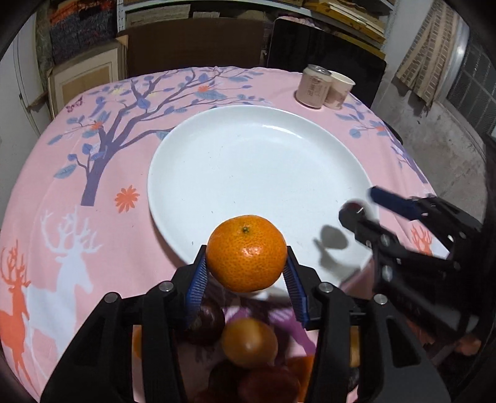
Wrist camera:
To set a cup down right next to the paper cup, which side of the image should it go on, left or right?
Right.

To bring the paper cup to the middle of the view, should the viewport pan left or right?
Right.

